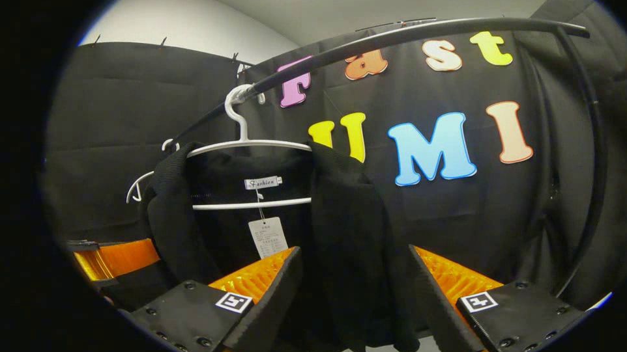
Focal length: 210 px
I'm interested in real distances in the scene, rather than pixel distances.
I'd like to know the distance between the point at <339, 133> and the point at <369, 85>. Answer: 12.2 in
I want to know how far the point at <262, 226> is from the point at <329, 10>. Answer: 121.5 in
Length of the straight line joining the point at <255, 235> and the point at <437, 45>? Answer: 45.0 in
